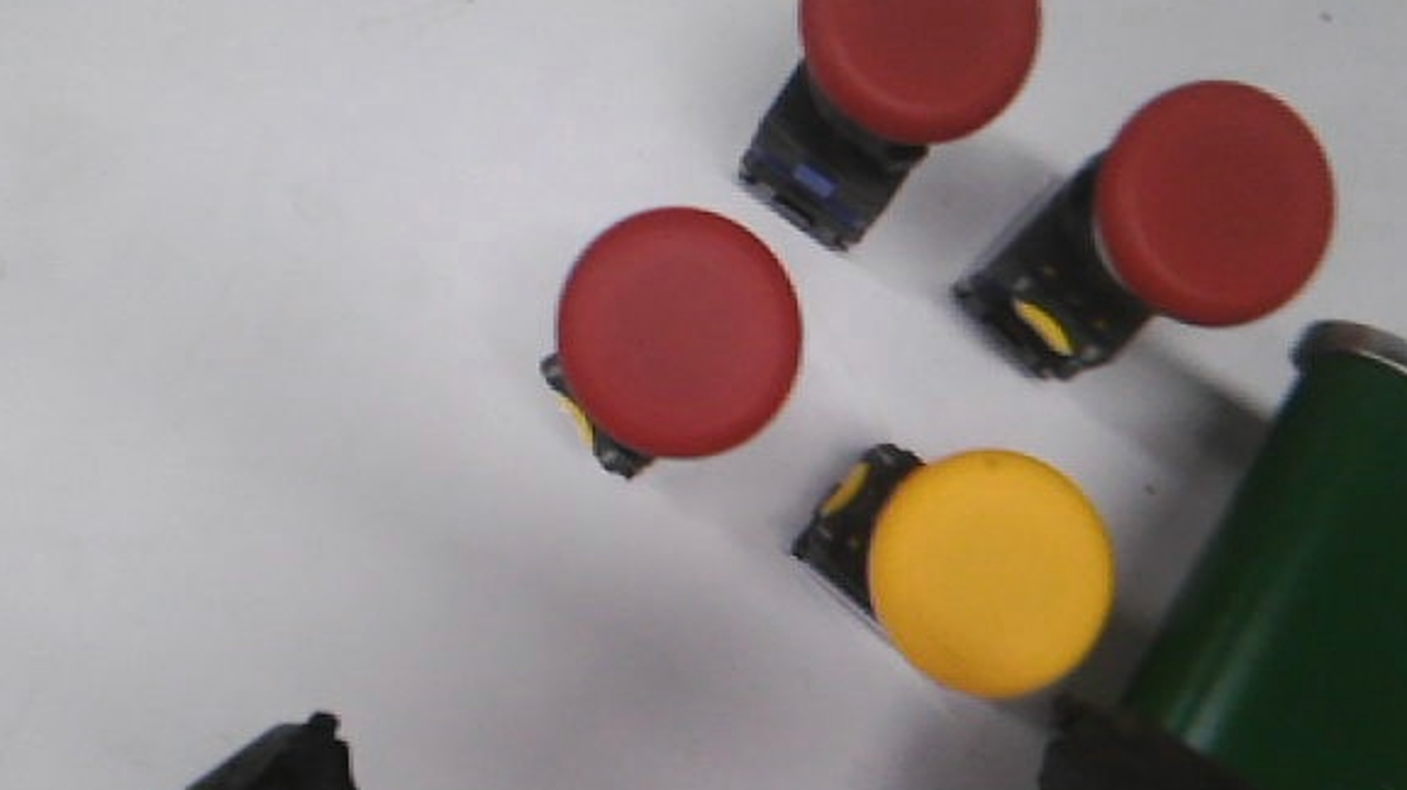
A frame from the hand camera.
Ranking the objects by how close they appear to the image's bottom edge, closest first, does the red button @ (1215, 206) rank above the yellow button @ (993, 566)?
No.
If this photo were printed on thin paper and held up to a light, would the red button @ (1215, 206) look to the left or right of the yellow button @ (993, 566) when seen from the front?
Right.
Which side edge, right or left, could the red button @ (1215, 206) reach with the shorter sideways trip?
Right.
